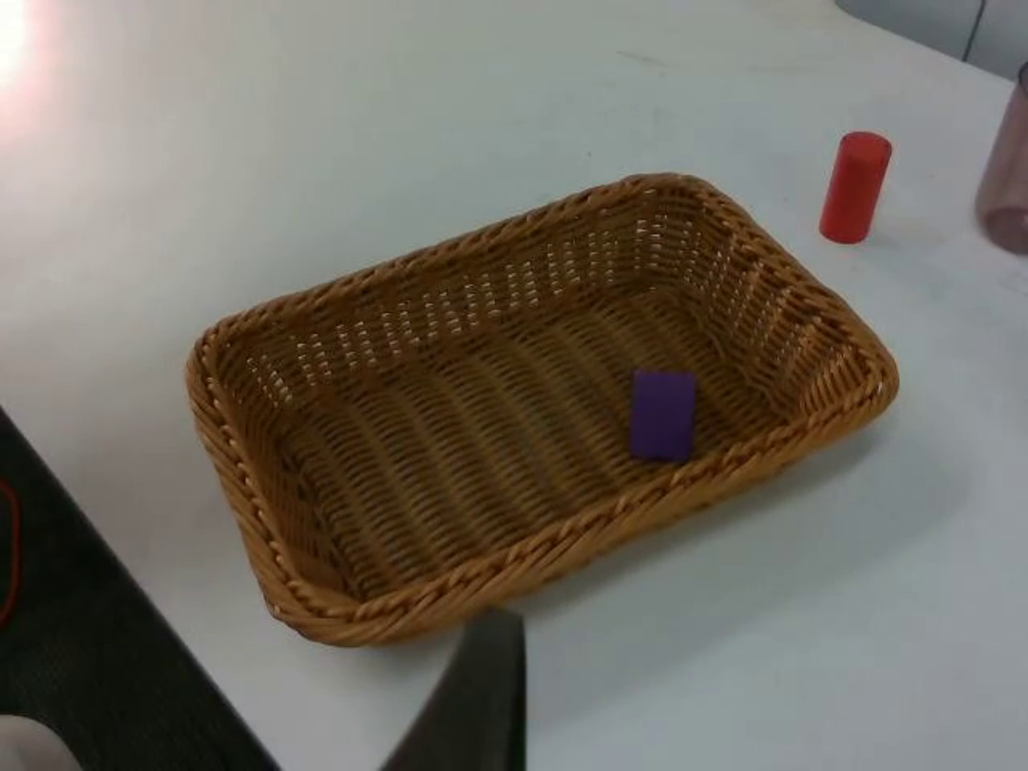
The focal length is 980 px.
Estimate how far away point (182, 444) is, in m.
0.50
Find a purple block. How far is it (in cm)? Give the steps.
Pixel: (662, 412)
Opposite edges: (660, 460), (665, 374)
Size in pixels = √((665 − 660)² + (460 − 374)²) = 86 px
True size ≈ 4.2 cm
Distance = focal length × true size / size in pixels = 980 × 4.2 / 86 = 47.9 cm
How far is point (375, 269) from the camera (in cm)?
50.0
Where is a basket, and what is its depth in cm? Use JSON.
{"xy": [530, 232], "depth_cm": 52.1}
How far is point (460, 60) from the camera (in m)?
0.76
